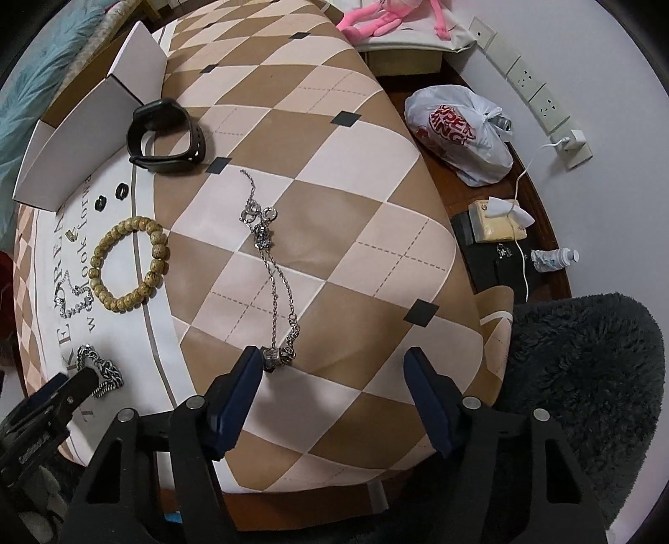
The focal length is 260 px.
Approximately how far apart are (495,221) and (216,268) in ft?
1.82

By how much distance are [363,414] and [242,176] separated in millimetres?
152

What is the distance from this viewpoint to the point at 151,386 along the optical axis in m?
0.13

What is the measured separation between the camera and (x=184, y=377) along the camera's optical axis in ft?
0.44

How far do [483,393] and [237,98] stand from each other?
0.845ft

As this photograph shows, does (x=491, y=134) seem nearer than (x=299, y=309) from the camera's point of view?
No

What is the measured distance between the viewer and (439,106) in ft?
1.45

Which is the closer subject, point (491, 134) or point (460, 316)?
point (460, 316)

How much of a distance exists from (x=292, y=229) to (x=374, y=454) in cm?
13.5

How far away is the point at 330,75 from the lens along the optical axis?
13.8 cm

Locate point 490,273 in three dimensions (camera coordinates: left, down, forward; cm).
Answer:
(-37.4, -2.8, 53.0)

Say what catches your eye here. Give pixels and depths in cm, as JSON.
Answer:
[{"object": "checked tablecloth", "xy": [356, 209], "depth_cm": 13.2}]

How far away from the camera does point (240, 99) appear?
14.2cm

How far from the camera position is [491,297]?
0.682ft

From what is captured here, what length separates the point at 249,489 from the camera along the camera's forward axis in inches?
4.97

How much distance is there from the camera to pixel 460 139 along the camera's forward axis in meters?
0.42

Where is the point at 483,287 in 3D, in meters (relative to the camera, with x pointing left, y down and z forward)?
(-0.354, 0.007, 0.534)

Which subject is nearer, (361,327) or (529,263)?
(361,327)
